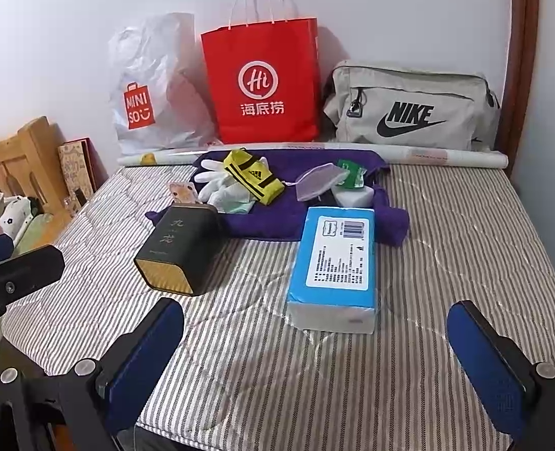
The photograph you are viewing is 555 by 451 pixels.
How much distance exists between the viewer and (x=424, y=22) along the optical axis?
547 mm

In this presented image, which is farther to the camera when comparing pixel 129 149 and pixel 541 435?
pixel 129 149

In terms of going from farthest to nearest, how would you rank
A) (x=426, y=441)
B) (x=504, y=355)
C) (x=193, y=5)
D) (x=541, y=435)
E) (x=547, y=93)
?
(x=193, y=5), (x=547, y=93), (x=426, y=441), (x=504, y=355), (x=541, y=435)

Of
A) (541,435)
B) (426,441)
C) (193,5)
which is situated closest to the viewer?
(541,435)

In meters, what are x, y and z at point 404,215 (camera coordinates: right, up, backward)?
(0.174, 0.012, -0.407)

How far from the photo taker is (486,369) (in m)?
0.072

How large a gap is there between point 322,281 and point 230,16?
2.139ft

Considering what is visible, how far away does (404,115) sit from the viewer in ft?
1.822

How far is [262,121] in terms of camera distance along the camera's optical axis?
66.7 cm

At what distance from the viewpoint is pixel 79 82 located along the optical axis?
78.7 cm

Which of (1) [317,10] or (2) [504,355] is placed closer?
(2) [504,355]

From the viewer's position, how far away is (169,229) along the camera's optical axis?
416mm

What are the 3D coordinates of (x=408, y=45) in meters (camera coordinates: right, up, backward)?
(0.292, 0.418, -0.593)

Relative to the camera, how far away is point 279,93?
2.026 feet

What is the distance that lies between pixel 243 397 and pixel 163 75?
24.06 inches

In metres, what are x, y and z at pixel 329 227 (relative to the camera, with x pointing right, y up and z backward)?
(0.064, -0.002, -0.385)

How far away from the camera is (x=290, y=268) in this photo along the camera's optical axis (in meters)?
0.423

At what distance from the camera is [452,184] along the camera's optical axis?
519 mm

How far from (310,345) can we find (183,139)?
539 mm

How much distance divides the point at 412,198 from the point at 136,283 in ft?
1.533

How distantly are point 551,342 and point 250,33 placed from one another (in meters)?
0.724

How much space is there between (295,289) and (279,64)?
0.467 meters

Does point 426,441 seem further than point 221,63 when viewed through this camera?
No
